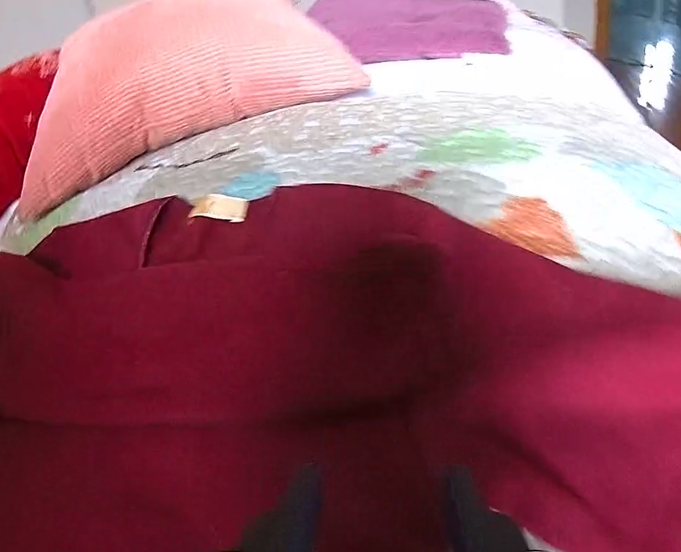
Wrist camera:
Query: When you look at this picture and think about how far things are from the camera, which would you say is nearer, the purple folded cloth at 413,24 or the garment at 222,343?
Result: The garment.
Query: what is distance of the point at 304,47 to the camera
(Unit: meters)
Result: 0.442 m.
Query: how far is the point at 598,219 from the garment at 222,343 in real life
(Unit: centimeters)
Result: 22.2 cm.
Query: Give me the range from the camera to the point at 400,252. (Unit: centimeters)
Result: 20.4 cm.
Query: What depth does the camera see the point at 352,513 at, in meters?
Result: 0.129 m.
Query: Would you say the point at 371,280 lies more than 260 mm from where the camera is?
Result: No.
